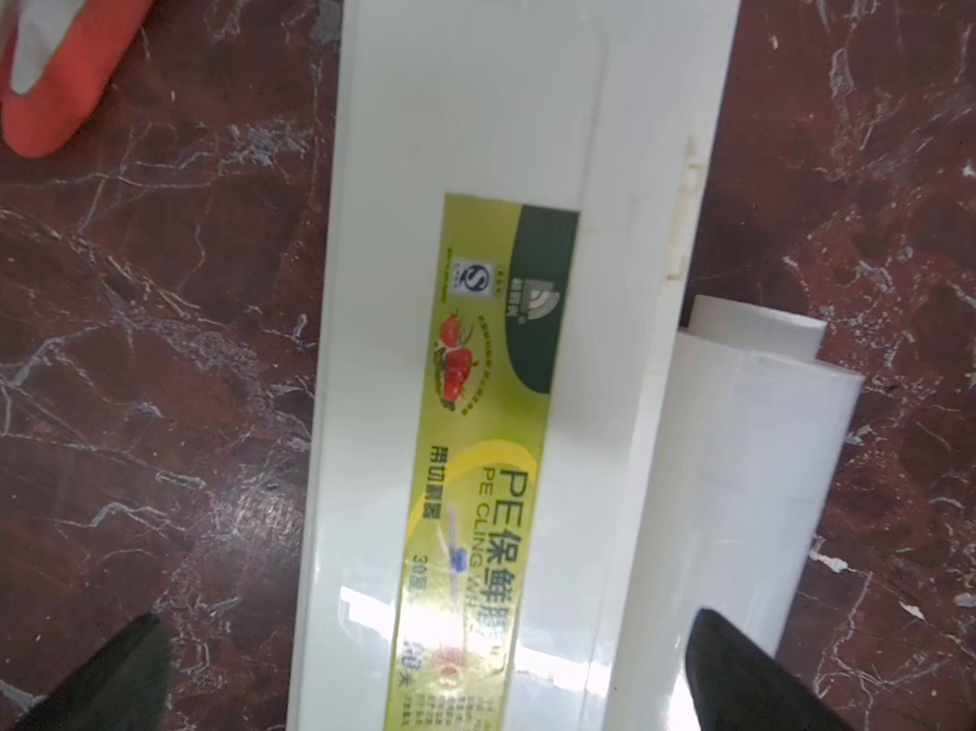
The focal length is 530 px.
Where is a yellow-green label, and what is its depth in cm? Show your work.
Position in the image: (489, 439)
Edges: (410, 499), (533, 516)
Size in pixels = sqrt((533 - 410)^2 + (516 - 499)^2) = 124 px
Real size: about 3.0 cm
Distance = focal length * real size / size in pixels = 530 * 3.0 / 124 = 12.8 cm
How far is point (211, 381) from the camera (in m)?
0.204
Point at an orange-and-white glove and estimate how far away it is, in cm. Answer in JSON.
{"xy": [1, 5], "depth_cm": 16.0}
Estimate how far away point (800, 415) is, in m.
0.159
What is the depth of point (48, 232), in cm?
19.1
